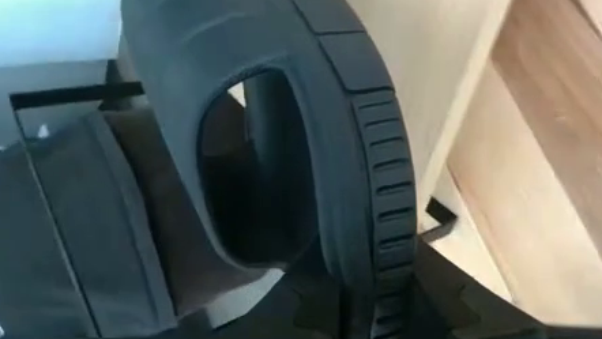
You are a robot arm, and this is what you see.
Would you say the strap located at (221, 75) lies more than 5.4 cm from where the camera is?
yes
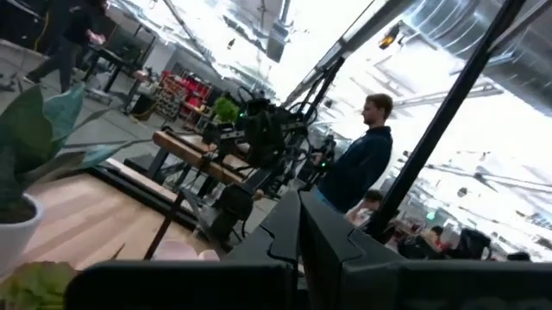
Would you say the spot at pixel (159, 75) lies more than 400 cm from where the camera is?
yes
